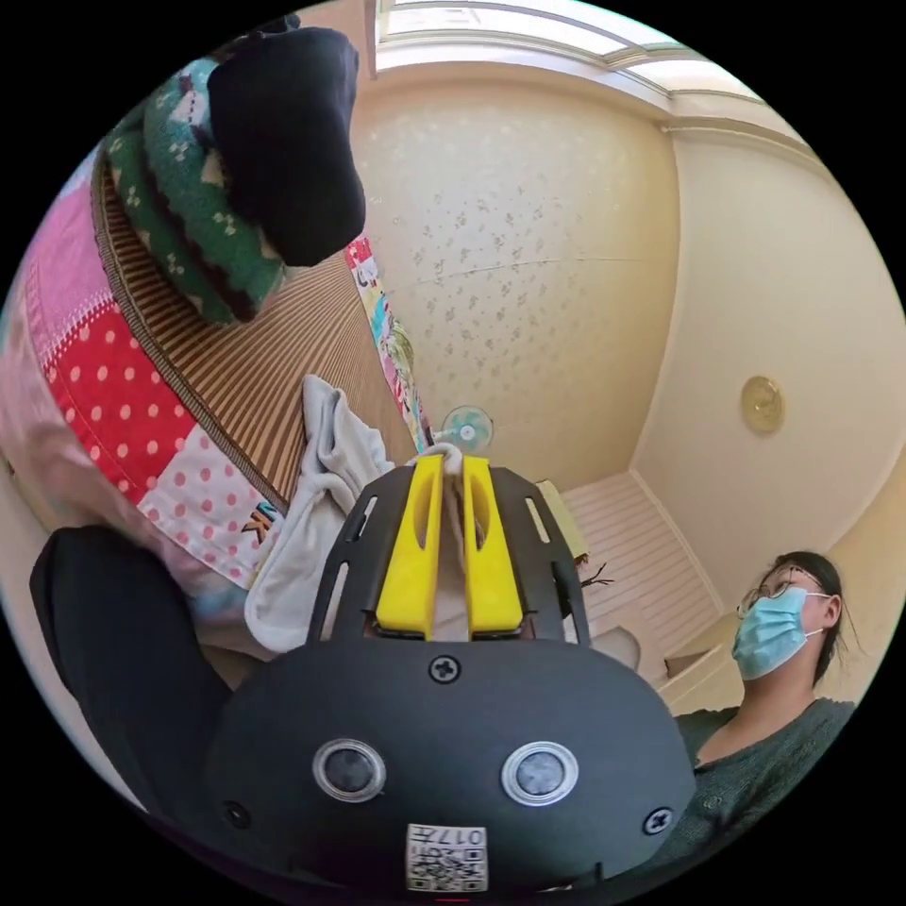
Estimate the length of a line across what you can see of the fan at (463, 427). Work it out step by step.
Physical size ≈ 36.3 cm
Edge pixels: (444, 420), (491, 437)
Size in pixels = √((491 − 444)² + (437 − 420)²) = 50 px
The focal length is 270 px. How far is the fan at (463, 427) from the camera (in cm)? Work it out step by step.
Depth = focal length × physical size ÷ size in pixels = 270 × 36.3 ÷ 50 = 196.0 cm
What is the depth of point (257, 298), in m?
0.13
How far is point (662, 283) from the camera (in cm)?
151.8
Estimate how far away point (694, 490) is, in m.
2.19
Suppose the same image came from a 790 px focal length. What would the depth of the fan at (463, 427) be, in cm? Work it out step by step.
Depth = focal length × physical size ÷ size in pixels = 790 × 36.3 ÷ 50 = 573.5 cm
